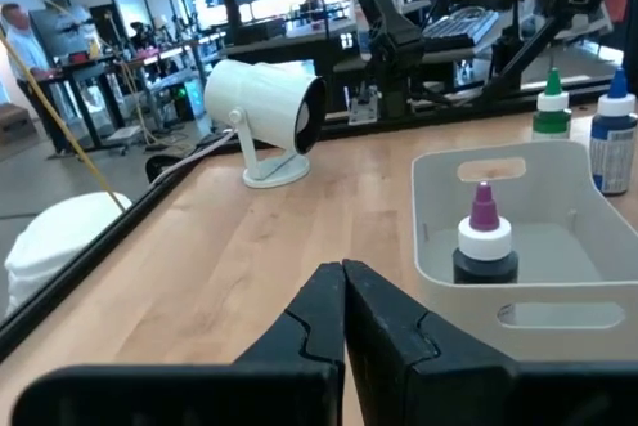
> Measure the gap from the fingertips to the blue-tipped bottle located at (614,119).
40.8 centimeters
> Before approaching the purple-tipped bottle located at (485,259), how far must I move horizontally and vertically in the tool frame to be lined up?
right: 9.5 centimeters / down: 5.7 centimeters
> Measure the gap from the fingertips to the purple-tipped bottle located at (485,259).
15.8 centimeters
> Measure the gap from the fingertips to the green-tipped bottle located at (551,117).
43.6 centimeters
